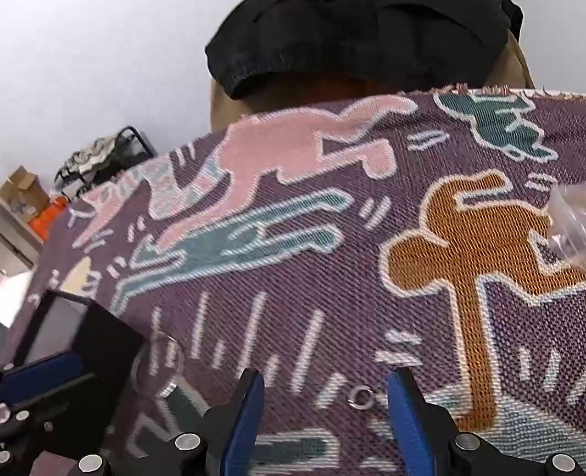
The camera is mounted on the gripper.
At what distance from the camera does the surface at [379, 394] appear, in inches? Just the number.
6.3
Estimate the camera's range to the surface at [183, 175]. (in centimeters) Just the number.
38.4
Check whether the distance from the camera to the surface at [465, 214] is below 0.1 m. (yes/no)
No.
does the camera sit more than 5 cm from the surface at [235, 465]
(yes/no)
Yes.
